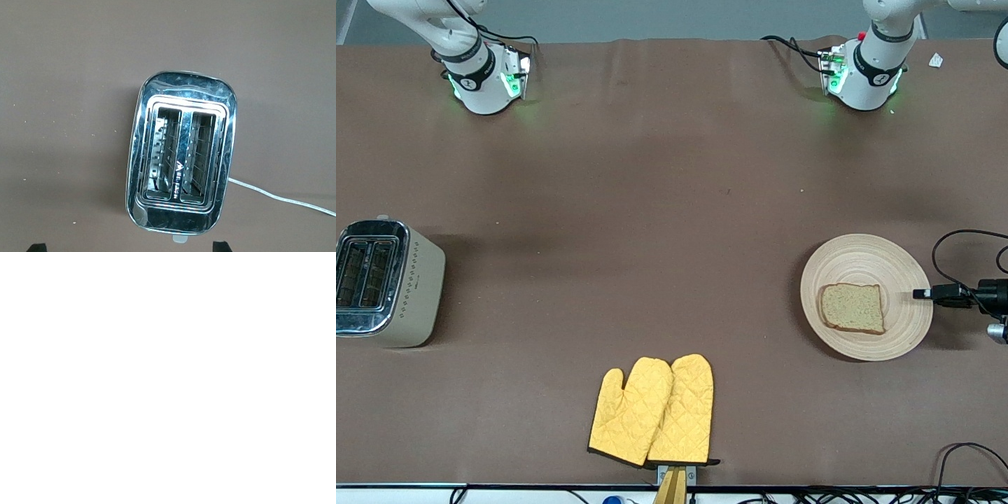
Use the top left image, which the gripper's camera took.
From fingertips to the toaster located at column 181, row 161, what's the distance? 26.5 centimetres
